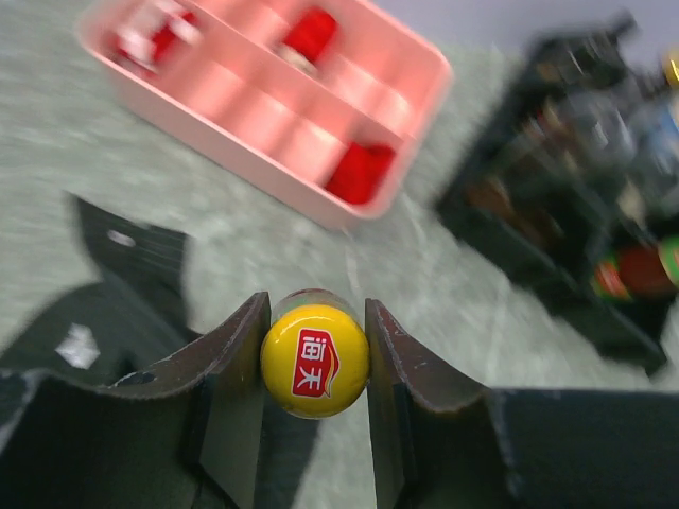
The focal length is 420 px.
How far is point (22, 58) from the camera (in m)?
0.417
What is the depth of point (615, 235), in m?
0.495
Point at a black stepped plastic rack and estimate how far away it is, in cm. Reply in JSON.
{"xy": [623, 331], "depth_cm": 45.5}
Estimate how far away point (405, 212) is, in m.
0.498
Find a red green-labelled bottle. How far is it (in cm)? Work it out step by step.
Pixel: (640, 270)
Edges: (633, 246), (639, 297)
Apparent span = √((639 - 633)² + (297 - 246)²) = 51 px
Actual span ≈ 5.6 cm
Distance from the camera = focal length × actual span / apparent span = 420 × 5.6 / 51 = 46.1 cm
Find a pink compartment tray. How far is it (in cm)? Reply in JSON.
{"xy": [387, 106], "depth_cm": 52.7}
